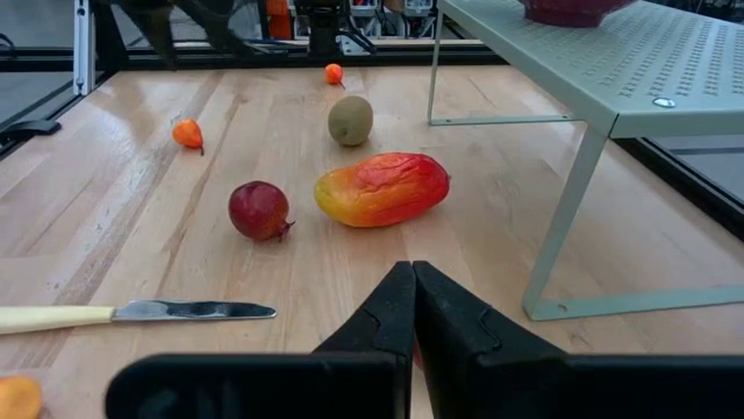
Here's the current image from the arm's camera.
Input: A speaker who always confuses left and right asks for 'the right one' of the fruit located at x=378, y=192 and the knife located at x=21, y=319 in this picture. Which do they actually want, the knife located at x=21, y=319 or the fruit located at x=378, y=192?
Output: the knife
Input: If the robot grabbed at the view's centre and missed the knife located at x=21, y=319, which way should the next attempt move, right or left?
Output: left
